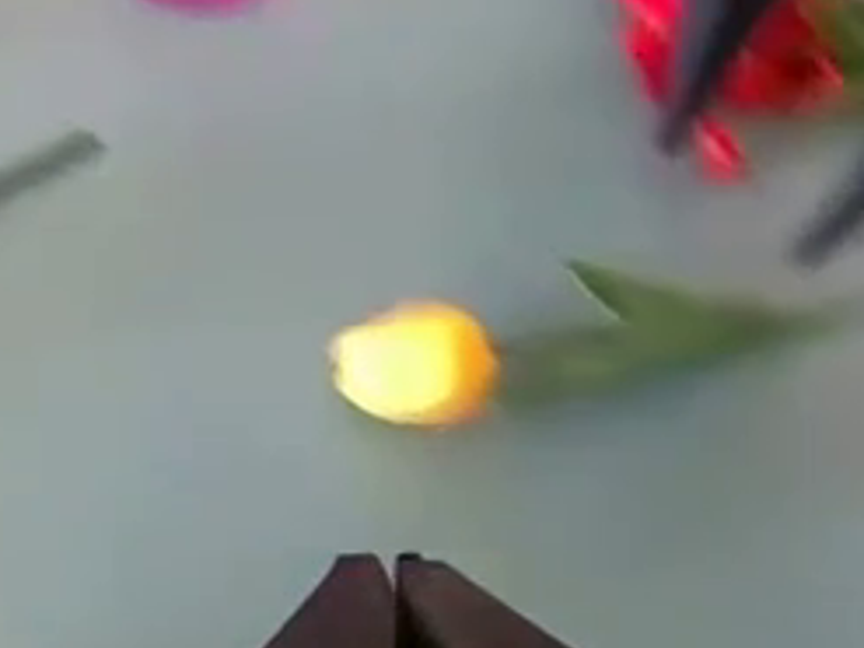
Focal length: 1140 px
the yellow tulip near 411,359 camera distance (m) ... 0.335
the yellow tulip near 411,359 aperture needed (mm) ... 49
